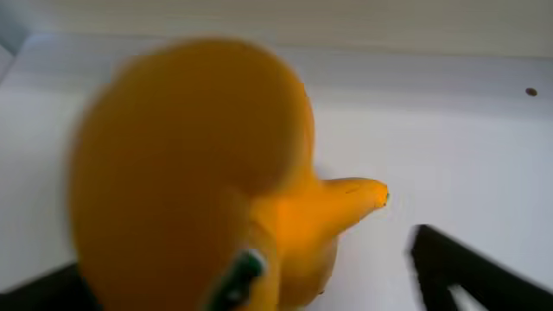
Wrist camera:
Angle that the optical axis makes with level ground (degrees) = 65
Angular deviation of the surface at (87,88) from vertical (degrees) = 90
